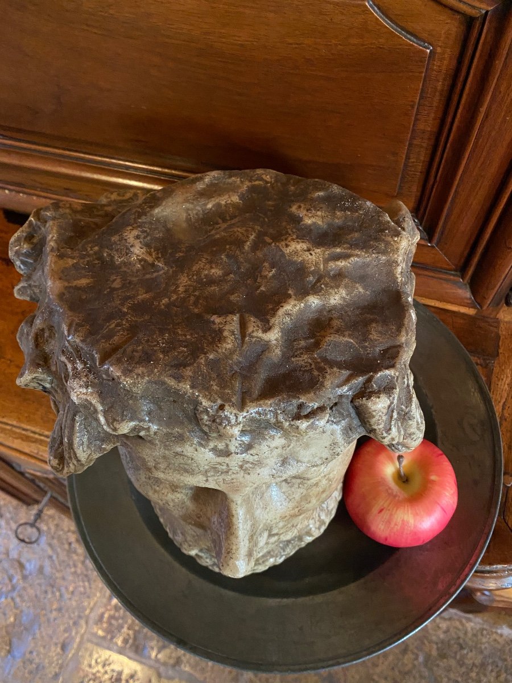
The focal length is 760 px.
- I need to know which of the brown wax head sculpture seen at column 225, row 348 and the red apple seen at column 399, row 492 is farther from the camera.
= red apple
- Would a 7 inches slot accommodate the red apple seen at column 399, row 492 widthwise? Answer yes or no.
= yes
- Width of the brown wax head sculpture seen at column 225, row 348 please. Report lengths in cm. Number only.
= 23.1
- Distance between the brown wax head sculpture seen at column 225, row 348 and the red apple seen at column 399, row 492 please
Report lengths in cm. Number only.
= 21.6
